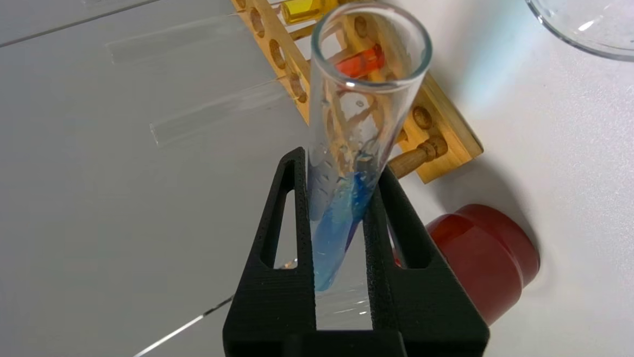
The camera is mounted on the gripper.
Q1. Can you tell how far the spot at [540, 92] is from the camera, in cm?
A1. 19.4 cm

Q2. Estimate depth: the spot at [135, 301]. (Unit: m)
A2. 0.373 m

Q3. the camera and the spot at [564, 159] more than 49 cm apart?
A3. No

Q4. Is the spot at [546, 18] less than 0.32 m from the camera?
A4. Yes

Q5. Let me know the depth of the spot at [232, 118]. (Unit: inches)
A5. 18.2 in

